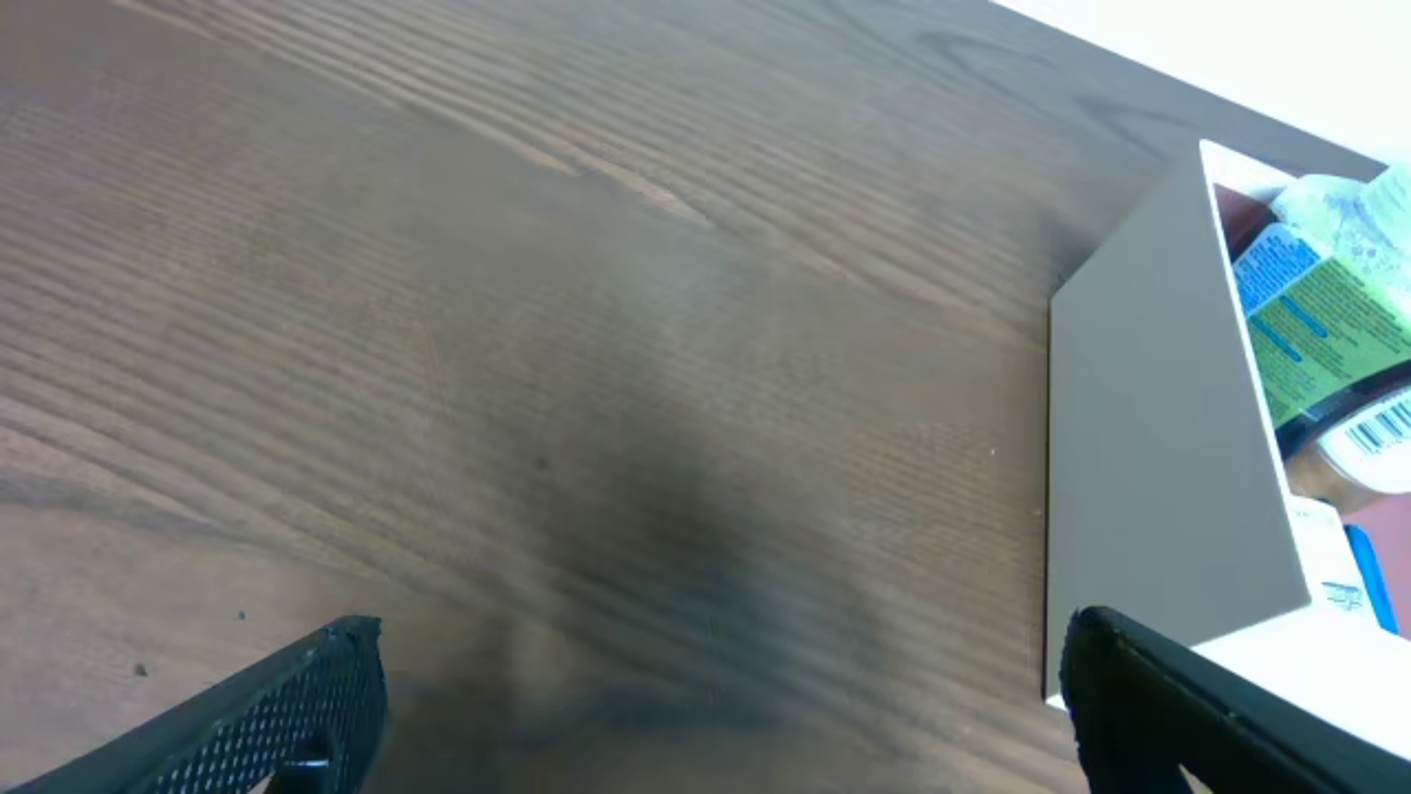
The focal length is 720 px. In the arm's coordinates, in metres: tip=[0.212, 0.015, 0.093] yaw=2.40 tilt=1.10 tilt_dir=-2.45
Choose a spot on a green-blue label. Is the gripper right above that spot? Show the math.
Green-blue label: pixel (1312, 309)
Going straight down, the gripper lands at: (591, 769)
Offset right in the picture ≈ 0.210 m
Offset up in the picture ≈ 0.134 m
Picture right, in the arm's axes = (cos(yaw), sin(yaw)) = (cos(2.40), sin(2.40)) = (-0.737, 0.675)
Picture up, in the arm's axes = (-sin(yaw), cos(yaw)) = (-0.675, -0.737)
Move = offset right × picture right + offset up × picture up = 0.210 × (-0.737, 0.675) + 0.134 × (-0.675, -0.737) = (-0.245, 0.043) m
New position = tip + move = (0.212, 0.015) + (-0.245, 0.043) = (-0.033, 0.058) m
Length of the move = √((-0.245)² + 0.043²) = 0.249 m
Lined up (within 0.02 m)? 0.249 ≥ 0.02, so no
